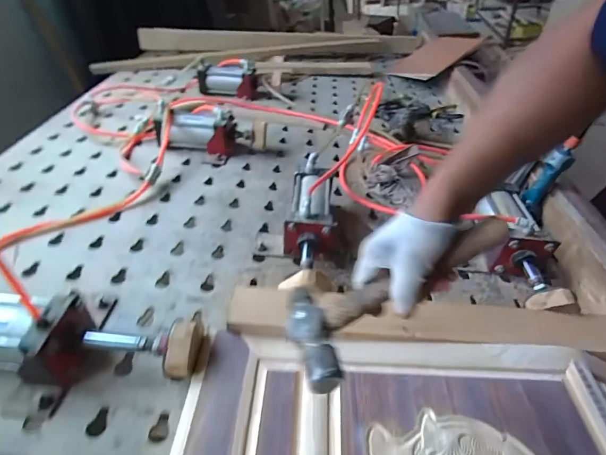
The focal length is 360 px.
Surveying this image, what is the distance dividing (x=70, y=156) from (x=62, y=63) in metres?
1.017

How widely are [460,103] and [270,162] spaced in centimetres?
81.3

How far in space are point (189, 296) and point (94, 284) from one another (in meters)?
0.185

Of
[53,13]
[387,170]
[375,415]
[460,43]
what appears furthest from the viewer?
[460,43]

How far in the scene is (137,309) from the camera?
2.140ft

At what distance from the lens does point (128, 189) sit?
94.3 centimetres

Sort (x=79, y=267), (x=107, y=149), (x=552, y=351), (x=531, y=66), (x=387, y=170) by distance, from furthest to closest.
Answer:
(x=107, y=149) → (x=387, y=170) → (x=79, y=267) → (x=552, y=351) → (x=531, y=66)

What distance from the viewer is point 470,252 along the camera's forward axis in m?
0.364

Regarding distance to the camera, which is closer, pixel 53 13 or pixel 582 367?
pixel 582 367

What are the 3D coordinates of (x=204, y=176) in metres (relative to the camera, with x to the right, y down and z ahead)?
(-0.272, -0.141, 0.984)

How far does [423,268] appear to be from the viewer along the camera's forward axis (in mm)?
348

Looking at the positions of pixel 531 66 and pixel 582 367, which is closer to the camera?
pixel 531 66

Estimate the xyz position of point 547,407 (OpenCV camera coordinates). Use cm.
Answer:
(32.9, 24.3, 48.2)

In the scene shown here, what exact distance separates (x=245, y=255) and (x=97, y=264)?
29.5 cm

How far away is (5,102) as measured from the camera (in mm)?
1716

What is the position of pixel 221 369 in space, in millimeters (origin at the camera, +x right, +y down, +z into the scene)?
(-121, 210, 531)

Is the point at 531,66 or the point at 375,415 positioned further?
the point at 375,415

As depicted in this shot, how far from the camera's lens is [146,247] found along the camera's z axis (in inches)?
30.69

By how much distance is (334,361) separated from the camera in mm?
360

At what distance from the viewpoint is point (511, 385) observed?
0.508 metres

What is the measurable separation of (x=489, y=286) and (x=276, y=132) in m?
0.796

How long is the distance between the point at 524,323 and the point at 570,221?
1.144 feet

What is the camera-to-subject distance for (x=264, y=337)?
1.847 ft
